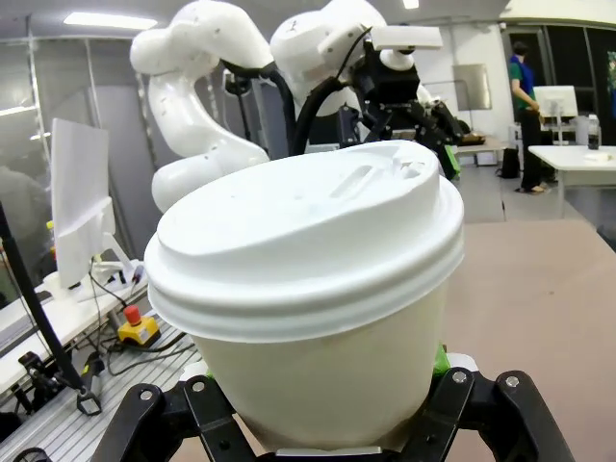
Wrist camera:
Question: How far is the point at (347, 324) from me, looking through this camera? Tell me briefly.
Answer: 6.1 centimetres.

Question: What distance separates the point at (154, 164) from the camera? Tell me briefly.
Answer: Maybe 369.9 centimetres.

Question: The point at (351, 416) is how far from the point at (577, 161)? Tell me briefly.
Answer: Roughly 160.1 centimetres.

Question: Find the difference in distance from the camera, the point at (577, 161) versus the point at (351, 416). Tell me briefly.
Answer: Around 107.0 centimetres, I think.

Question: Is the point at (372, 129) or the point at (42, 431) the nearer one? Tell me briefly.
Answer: the point at (372, 129)

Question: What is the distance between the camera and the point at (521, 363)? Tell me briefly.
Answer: The point at (521, 363) sits about 32.2 centimetres away.

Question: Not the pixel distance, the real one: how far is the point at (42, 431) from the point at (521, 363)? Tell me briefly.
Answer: About 85.3 centimetres.

